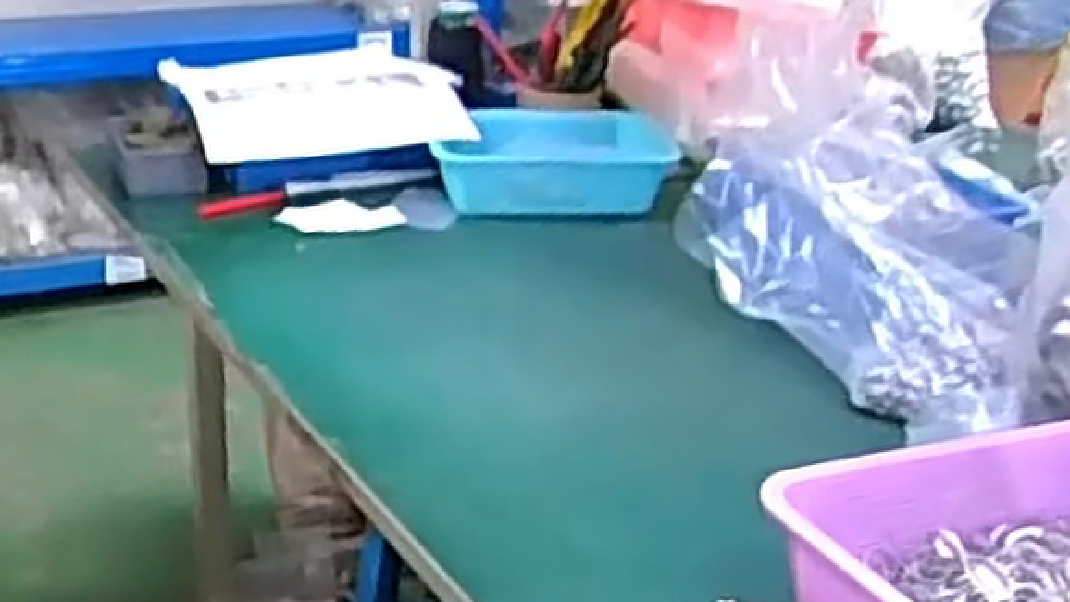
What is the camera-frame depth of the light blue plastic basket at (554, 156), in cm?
157.1
